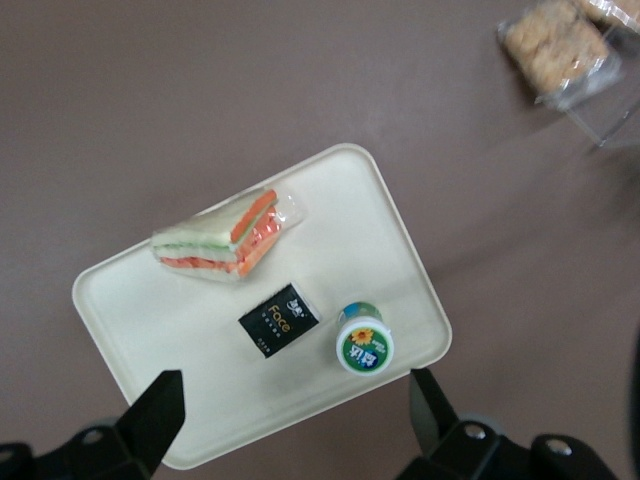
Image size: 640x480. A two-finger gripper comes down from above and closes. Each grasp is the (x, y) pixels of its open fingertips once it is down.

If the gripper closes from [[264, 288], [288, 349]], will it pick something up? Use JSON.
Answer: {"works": true}

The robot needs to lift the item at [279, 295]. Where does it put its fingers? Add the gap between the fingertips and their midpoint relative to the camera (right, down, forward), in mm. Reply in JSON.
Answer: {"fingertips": [[246, 300], [307, 336]], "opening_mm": 82, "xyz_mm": [-54, 89, 439]}

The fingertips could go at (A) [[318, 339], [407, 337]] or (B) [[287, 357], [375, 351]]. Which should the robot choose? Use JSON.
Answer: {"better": "A", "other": "finger_hits_object"}

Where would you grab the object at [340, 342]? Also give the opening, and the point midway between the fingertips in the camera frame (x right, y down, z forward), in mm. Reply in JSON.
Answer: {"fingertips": [[326, 343], [399, 330]], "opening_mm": 75, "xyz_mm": [39, 97, 389]}

